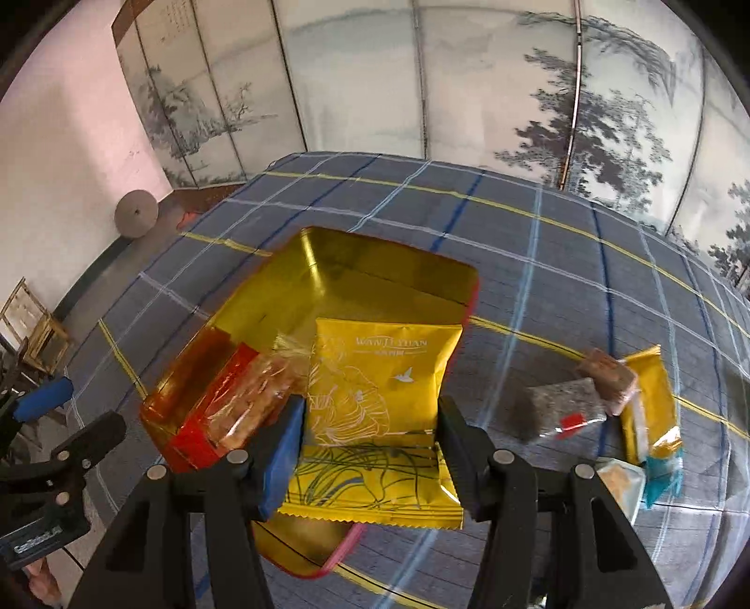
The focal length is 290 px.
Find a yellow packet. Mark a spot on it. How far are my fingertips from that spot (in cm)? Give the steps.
Where the fingertips would meet: pixel (371, 403), depth: about 12.9 cm
Yellow packet: pixel (376, 377), depth: about 11.3 cm
Ahead = object depth - fingertip depth = 11.3 - 12.9 = -1.6 cm
Right of the fingertips: about 0.2 cm
Down from the fingertips: about -1.5 cm
Distance = sqrt(ahead^2 + right^2 + down^2) = sqrt((-1.6)^2 + 0.2^2 + (-1.5)^2) = 2.2 cm
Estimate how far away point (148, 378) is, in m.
0.23
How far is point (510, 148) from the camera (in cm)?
70.1
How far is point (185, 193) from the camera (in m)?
1.61
